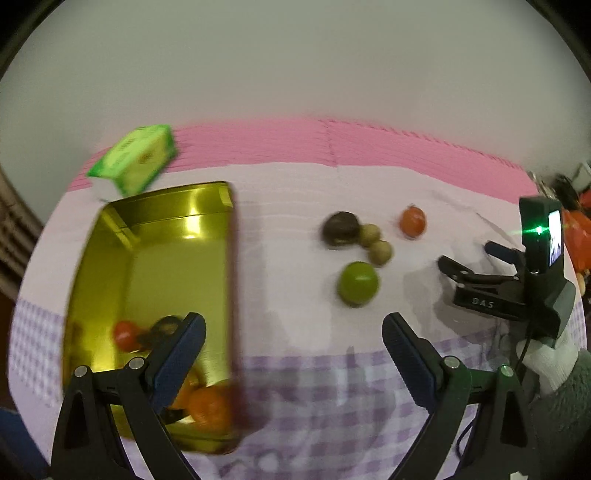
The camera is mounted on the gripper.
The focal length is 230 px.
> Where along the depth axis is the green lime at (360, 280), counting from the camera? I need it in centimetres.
18
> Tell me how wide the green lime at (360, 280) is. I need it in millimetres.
38
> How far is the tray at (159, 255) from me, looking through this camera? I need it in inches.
9
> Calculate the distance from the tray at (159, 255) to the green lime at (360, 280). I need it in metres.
0.21
